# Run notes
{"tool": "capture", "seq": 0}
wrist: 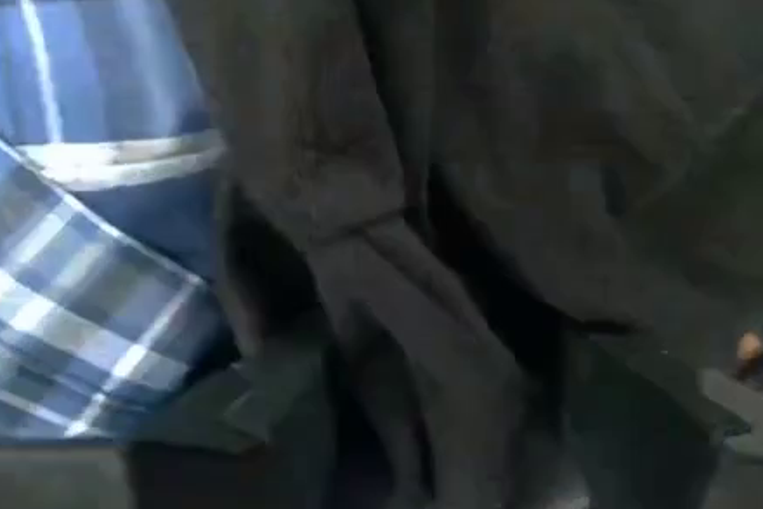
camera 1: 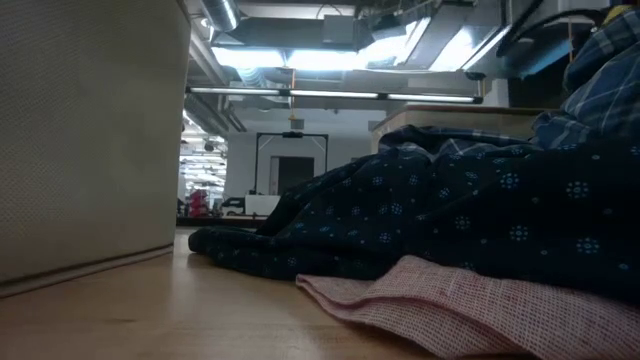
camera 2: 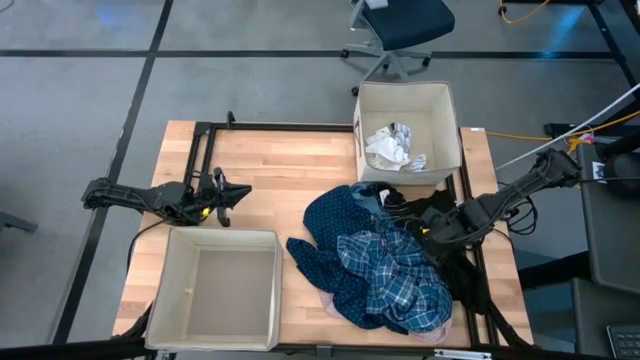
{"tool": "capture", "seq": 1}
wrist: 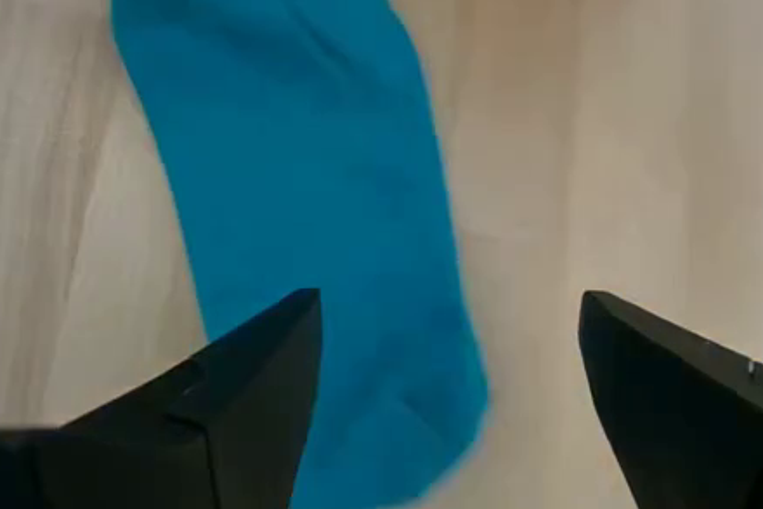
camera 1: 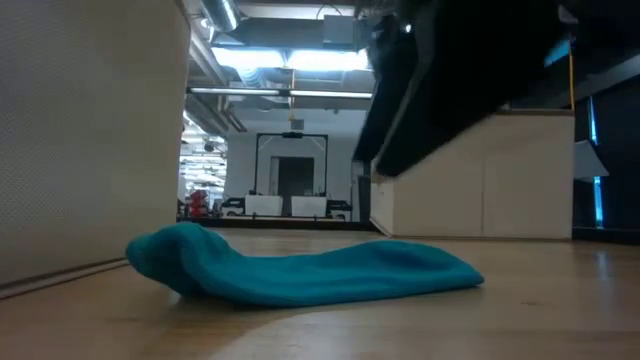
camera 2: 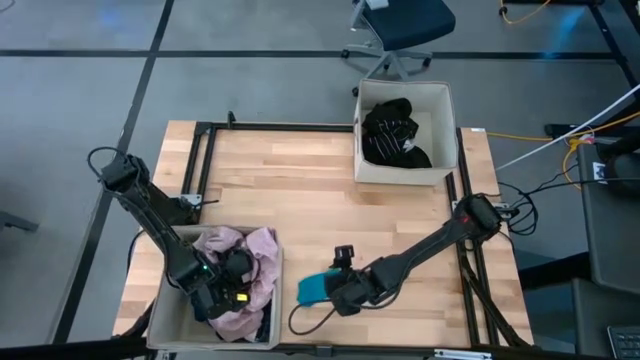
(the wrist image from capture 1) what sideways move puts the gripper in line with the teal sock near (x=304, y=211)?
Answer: 0.039 m to the left
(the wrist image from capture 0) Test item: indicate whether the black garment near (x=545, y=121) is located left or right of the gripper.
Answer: Right
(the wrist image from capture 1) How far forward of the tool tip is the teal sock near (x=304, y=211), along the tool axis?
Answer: 0.059 m
